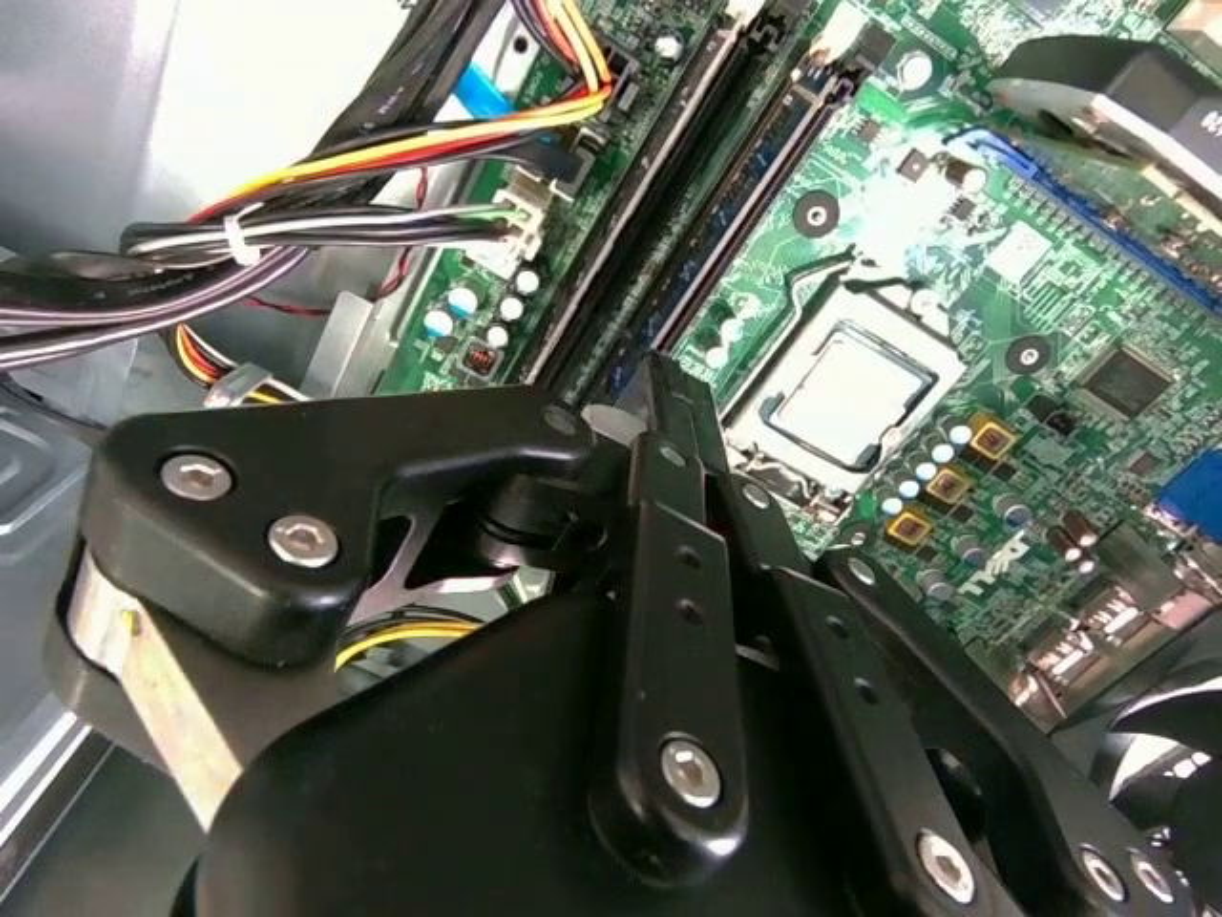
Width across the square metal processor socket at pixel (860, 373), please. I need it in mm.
56 millimeters.

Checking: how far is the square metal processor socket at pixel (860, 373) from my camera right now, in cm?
21.2 centimeters.

